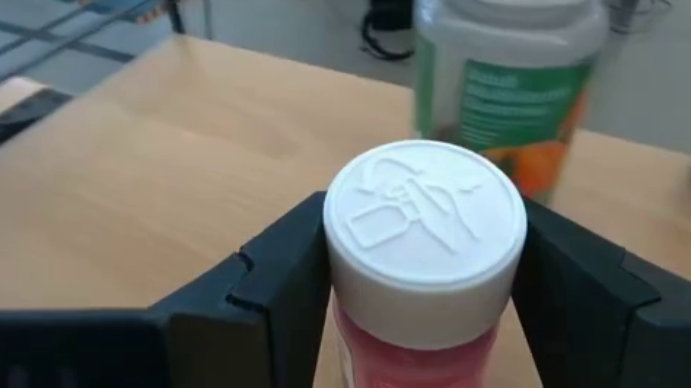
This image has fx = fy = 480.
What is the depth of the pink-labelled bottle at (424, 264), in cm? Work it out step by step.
Physical size ≈ 3.2 cm
Edges: (331, 264), (518, 264)
Apparent size = 518 − 331 = 187 px
Distance = focal length × physical size / apparent size = 480 × 3.2 / 187 = 8.2 cm
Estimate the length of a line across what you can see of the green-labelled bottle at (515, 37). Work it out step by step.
Physical size ≈ 6.2 cm
Edges: (414, 2), (594, 65)
Apparent size = √((594 − 414)² + (65 − 2)²) = 191 px
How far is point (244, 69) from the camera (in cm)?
29.1
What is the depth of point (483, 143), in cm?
16.0
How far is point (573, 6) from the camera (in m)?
0.14
